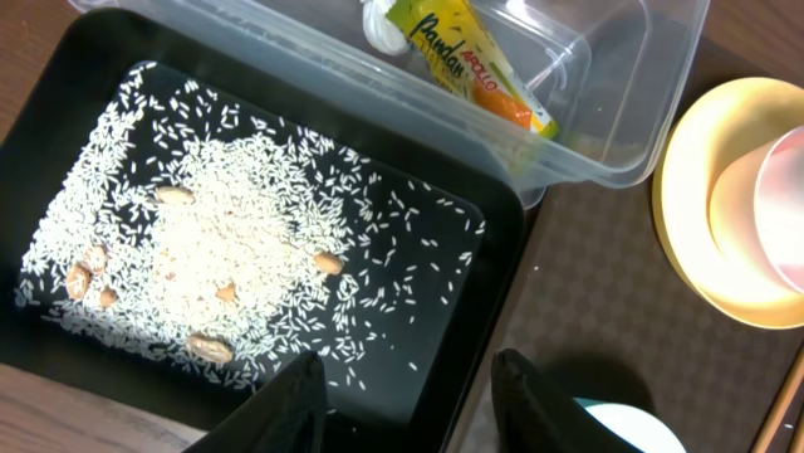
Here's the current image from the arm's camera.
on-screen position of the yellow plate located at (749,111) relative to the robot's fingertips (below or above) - above
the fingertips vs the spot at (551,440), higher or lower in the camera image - higher
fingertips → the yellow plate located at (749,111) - 0.366 metres
